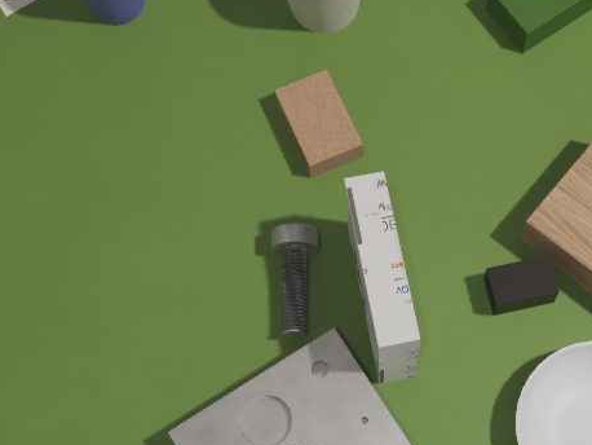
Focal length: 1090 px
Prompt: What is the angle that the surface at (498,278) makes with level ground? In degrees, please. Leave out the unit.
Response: 1

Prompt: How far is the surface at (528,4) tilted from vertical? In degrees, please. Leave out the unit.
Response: 90

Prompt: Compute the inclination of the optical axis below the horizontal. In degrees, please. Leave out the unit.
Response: 69

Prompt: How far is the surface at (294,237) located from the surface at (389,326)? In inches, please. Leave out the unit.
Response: 6

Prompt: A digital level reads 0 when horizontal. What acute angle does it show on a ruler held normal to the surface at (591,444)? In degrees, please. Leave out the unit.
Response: 90

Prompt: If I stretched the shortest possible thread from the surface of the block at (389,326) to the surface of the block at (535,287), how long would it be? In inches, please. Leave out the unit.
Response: 3

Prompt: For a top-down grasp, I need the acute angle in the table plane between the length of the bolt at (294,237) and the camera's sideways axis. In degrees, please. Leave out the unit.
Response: 89

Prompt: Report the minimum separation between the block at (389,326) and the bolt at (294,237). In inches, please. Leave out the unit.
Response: 1

